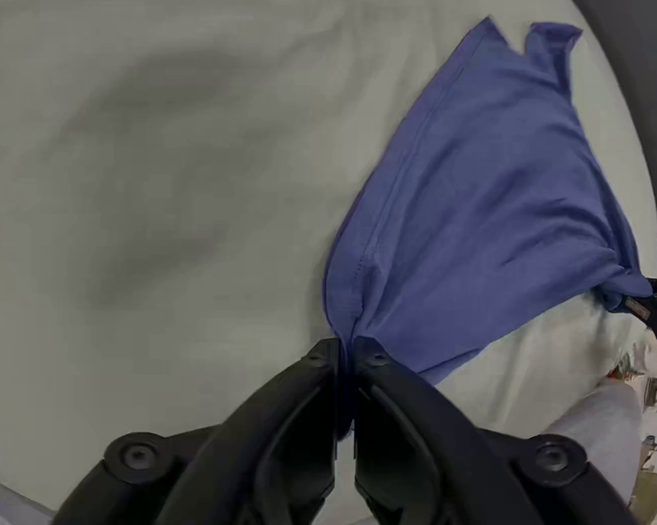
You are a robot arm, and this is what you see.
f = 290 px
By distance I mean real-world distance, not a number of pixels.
Prompt: Find the distance between the spot at <297, 40> and the spot at <140, 117>. Round it.
Response: ~4in.

Prompt: From where the camera is, is the spot at <456, 38> the more distant one compared to the spot at <232, 24>? Yes or no?
Response: Yes.

Prompt: how far is the spot at <232, 24> from the spot at <418, 96> in real life
Round it.
Response: ~6in.

Prompt: need distance the spot at <447, 81> to the spot at <224, 65>
Round it.
Response: ~7in.

